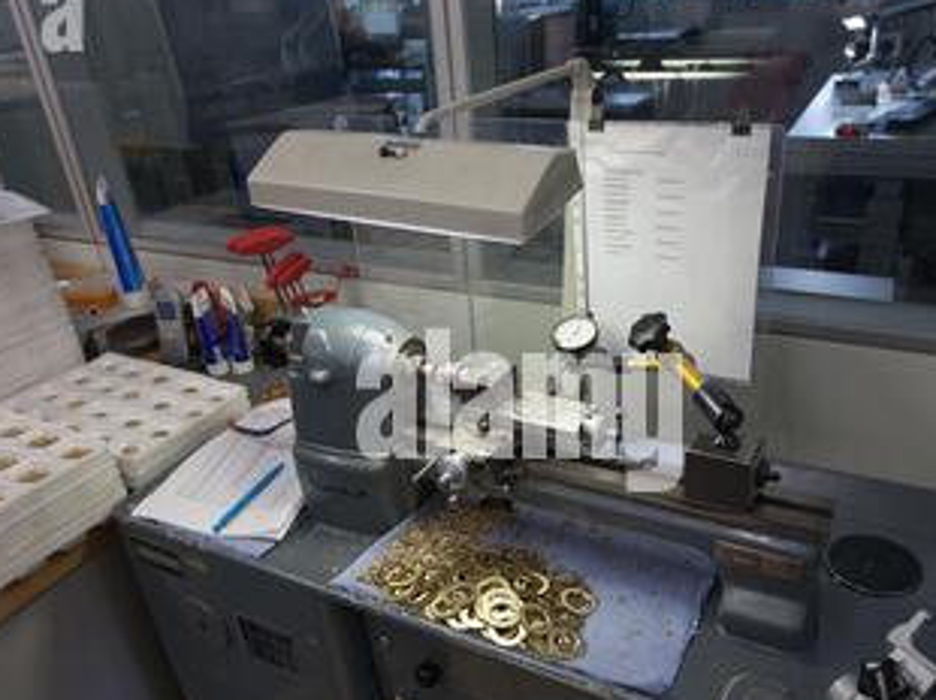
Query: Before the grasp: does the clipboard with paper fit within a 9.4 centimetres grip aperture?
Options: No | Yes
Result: No
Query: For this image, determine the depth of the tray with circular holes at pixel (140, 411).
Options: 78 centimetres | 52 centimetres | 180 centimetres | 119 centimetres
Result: 119 centimetres
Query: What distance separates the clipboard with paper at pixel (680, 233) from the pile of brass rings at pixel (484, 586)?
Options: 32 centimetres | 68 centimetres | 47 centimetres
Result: 47 centimetres
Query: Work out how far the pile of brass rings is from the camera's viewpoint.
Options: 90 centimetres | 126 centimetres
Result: 90 centimetres
